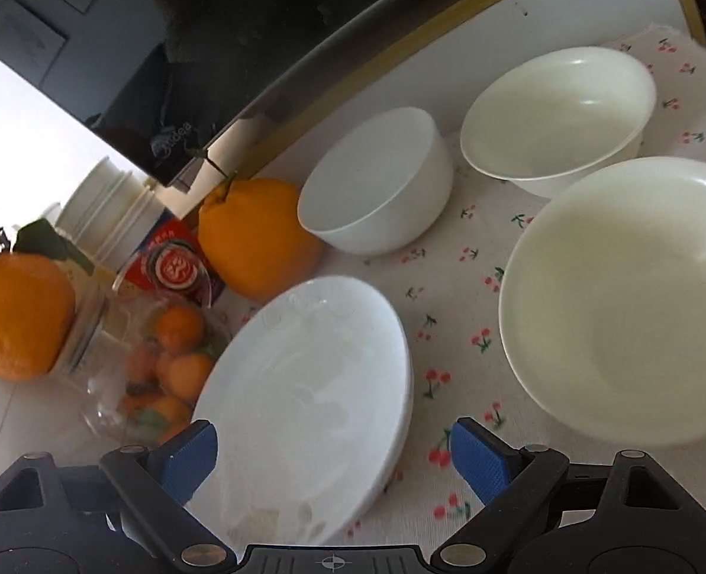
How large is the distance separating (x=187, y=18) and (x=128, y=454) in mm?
264

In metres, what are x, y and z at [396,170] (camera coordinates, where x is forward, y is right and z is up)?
(0.299, 0.030, 0.081)

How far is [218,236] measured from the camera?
0.297 m

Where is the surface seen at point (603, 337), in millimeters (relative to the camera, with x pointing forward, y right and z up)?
(165, 106, -19)

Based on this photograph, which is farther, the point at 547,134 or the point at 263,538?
the point at 547,134

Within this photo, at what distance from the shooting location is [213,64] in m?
0.256

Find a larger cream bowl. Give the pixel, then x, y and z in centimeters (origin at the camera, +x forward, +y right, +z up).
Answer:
[646, 308], at (15.7, 12.4, -0.6)

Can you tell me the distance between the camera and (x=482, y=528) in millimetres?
61

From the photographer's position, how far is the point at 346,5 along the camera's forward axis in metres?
0.234

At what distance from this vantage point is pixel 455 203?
0.896 feet

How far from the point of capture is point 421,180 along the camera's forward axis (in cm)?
23.8

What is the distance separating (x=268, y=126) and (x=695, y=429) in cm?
35.0

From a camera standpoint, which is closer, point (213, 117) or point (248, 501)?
point (248, 501)

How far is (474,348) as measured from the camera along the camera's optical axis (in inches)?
8.12

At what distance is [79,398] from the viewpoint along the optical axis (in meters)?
0.293

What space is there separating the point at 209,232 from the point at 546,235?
0.739 feet

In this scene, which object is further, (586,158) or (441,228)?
(441,228)

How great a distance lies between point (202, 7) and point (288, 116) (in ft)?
0.406
